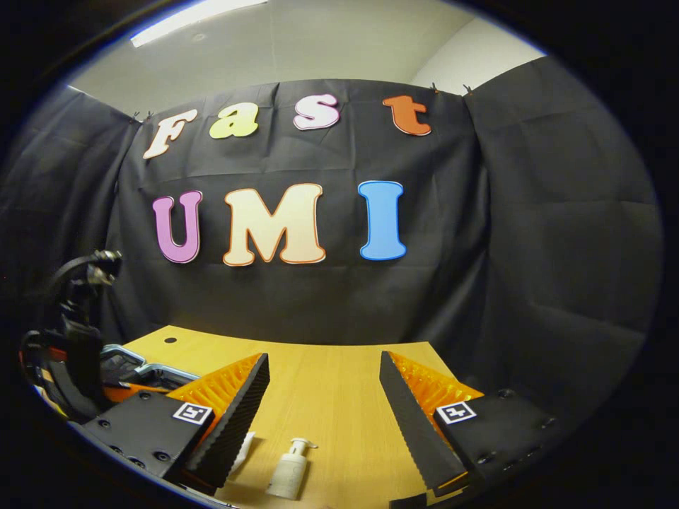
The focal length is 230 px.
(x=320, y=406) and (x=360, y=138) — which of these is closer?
(x=320, y=406)

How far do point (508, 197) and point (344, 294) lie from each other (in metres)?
0.785

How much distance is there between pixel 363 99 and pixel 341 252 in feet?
2.751

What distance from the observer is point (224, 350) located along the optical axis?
685 mm

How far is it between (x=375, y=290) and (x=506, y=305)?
1.756ft

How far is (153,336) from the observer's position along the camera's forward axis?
27.19 inches

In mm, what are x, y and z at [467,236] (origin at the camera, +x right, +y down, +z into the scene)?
(509, -84, 803)

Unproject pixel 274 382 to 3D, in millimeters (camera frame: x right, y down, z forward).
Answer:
(-180, 411, 527)

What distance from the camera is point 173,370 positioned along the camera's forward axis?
0.395m

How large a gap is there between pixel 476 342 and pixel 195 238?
4.301 feet

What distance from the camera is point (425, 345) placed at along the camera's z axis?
2.454ft

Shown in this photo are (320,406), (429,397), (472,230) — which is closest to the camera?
(429,397)

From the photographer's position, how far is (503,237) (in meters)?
0.721

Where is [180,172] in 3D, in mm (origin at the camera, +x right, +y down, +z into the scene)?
(-731, -447, 804)

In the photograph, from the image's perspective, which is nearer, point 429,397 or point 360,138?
point 429,397

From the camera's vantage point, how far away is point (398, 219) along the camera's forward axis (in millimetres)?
813

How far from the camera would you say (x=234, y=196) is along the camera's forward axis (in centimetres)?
80.3

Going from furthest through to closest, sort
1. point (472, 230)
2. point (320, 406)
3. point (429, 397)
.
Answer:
point (472, 230), point (320, 406), point (429, 397)

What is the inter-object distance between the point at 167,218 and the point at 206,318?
0.541 m

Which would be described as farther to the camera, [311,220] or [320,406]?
[311,220]

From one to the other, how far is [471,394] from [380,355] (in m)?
0.692

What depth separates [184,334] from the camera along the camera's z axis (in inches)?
30.22

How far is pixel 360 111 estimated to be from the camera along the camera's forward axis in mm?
834
